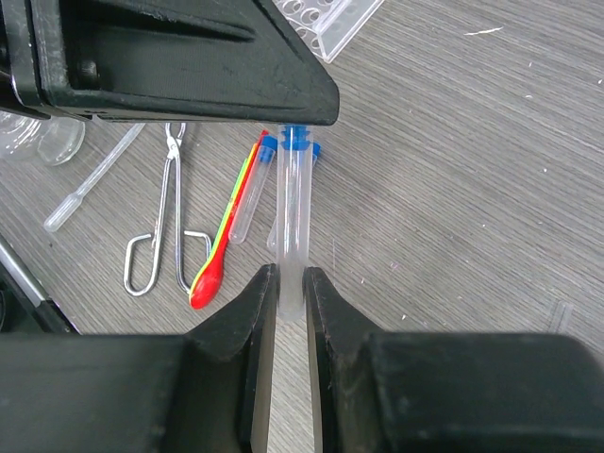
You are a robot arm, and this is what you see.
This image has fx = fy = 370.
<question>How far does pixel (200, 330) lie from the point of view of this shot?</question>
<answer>~8.3cm</answer>
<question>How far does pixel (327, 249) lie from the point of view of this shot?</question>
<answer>~25.9cm</answer>
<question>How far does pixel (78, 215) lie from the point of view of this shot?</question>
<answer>~32.1cm</answer>
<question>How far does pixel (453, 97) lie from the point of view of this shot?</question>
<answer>~26.2cm</answer>
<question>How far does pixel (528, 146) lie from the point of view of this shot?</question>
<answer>~24.2cm</answer>
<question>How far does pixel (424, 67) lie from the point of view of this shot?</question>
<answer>~27.3cm</answer>
